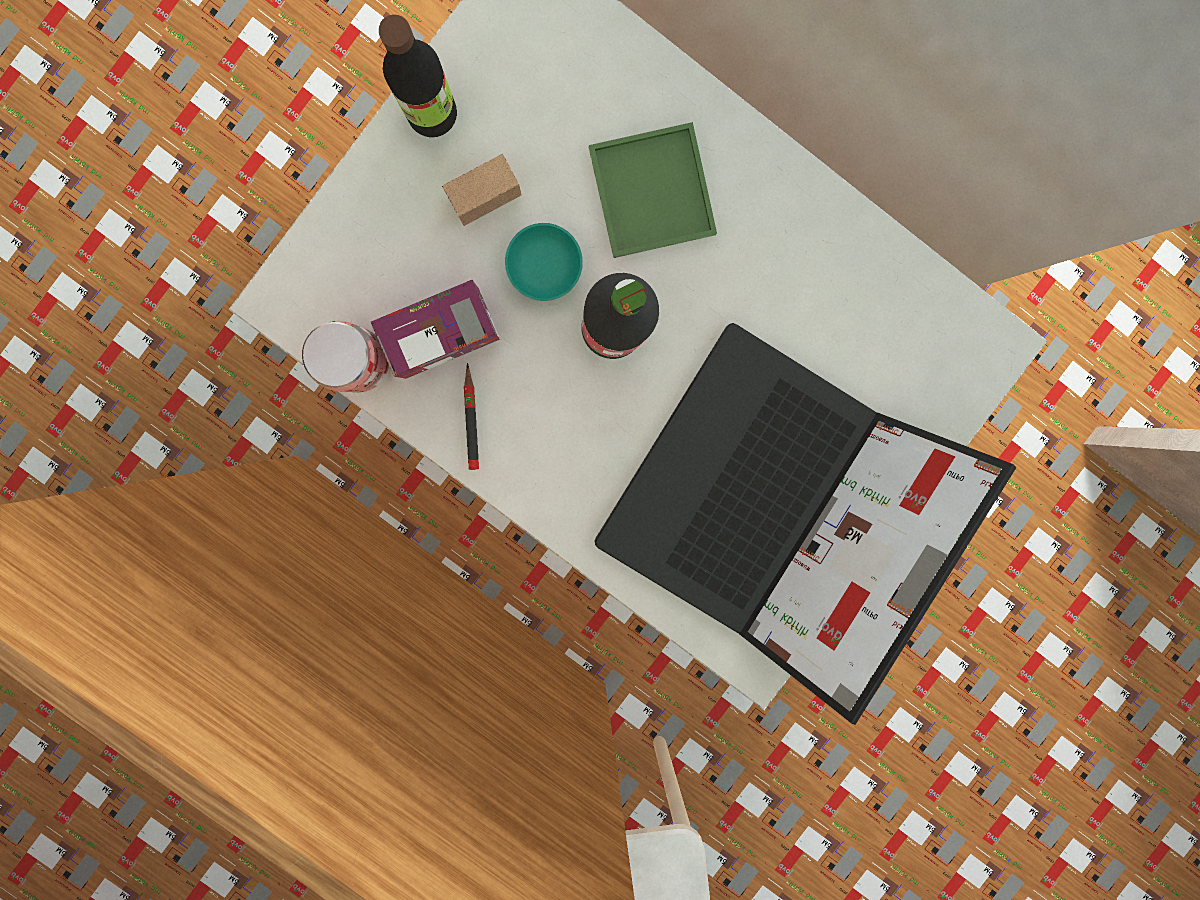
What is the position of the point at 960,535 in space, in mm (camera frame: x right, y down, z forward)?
(378, 90, 951)

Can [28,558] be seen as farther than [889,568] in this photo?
No

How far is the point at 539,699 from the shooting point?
5.171ft

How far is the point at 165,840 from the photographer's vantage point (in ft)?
6.49

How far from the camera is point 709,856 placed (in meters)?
2.02

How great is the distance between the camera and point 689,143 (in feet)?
3.57

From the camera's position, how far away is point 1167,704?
204.5 centimetres

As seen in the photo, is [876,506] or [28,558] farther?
[876,506]

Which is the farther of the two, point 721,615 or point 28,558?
point 721,615

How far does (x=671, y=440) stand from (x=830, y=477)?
0.655ft

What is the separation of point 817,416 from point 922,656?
3.749ft

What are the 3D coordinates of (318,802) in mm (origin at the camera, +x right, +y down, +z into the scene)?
(-262, 328, 843)

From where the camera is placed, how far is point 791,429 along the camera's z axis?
1.10 meters

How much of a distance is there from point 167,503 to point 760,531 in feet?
2.61

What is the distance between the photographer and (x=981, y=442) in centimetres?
200.3

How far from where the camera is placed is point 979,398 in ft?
3.67

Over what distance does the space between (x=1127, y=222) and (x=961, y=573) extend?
1084 mm

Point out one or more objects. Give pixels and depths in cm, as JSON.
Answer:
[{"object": "box", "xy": [435, 330], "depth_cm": 101.5}, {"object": "tray", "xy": [652, 190], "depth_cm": 109.0}]
